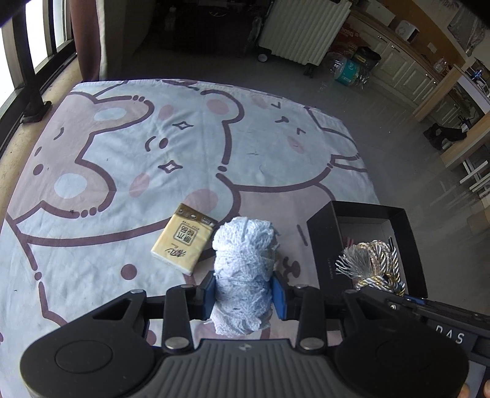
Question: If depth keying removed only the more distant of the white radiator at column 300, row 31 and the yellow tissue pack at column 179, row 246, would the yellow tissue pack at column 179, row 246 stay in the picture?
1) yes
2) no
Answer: 1

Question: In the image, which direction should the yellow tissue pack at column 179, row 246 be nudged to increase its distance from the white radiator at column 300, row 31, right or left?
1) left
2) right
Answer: 1

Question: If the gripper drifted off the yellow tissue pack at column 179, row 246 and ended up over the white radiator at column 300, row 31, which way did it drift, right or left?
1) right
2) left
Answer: 1

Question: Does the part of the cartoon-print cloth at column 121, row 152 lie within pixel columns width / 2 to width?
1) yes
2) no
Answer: 2

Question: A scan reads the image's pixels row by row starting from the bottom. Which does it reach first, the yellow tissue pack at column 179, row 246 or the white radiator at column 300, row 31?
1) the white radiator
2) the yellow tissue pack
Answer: 2

